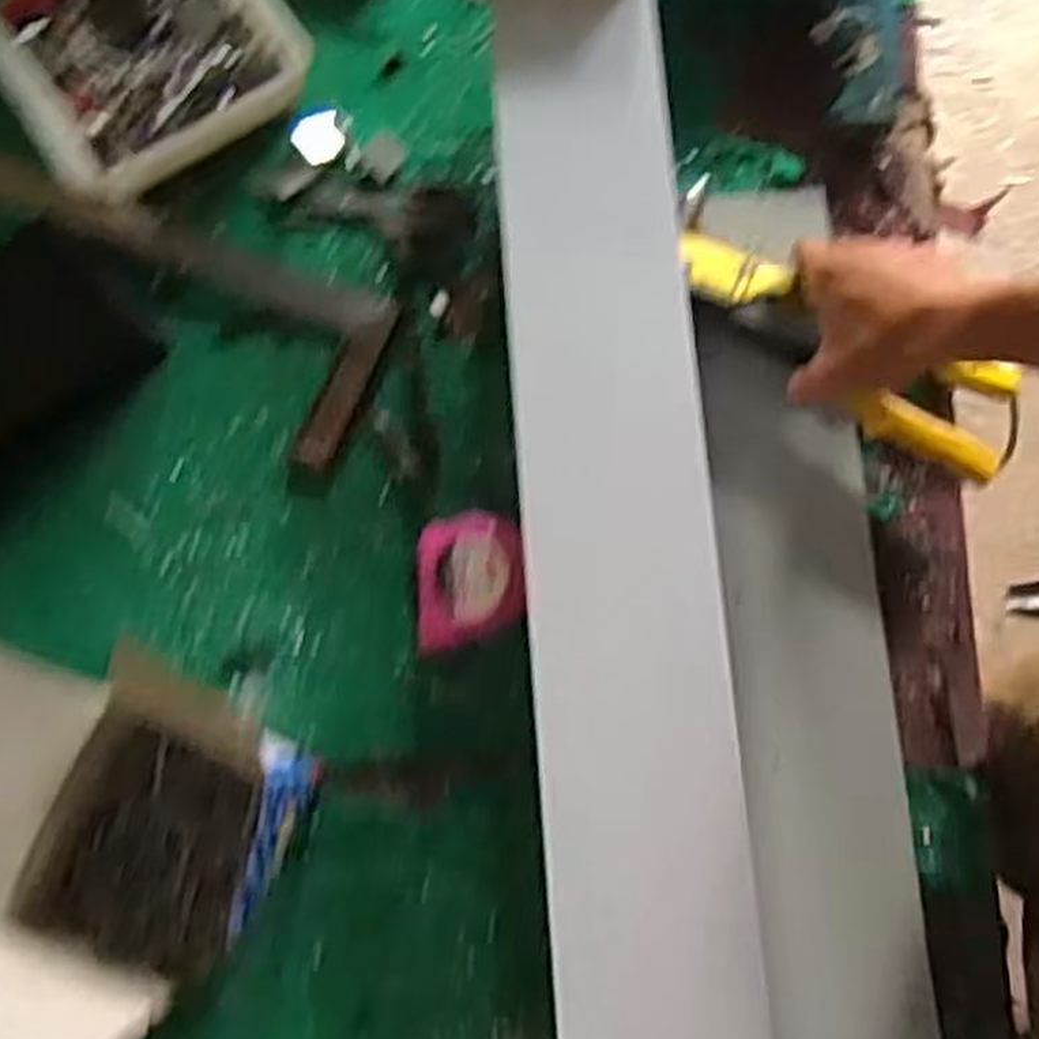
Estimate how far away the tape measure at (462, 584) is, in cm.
62.5
